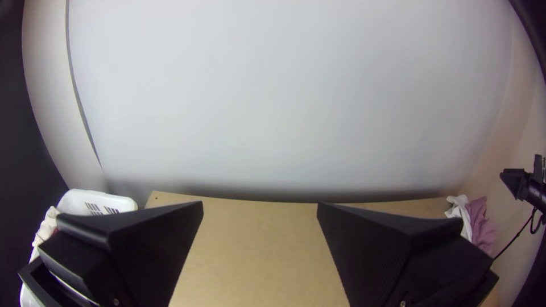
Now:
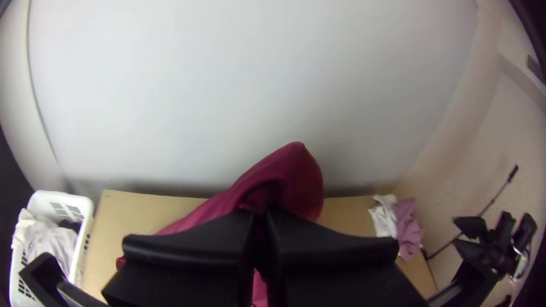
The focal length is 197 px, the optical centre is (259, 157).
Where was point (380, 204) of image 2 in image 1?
[455, 205]
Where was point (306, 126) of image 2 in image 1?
[388, 116]
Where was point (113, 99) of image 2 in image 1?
[167, 84]
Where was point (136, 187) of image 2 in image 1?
[190, 191]
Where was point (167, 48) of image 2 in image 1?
[234, 23]
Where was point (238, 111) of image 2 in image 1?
[319, 97]
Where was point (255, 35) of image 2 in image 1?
[332, 10]
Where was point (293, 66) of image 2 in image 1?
[374, 46]
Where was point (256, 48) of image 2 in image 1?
[335, 24]
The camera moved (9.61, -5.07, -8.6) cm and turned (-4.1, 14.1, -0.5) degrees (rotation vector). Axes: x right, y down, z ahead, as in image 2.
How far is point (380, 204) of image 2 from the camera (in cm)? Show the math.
Match in image 1: (455, 205)
Lens distortion: too large to triangulate
Depth by eye ≈ 72.8 cm
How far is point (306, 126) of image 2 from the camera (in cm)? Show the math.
Match in image 1: (388, 116)
Lens distortion: too large to triangulate
Depth by eye ≈ 62.3 cm
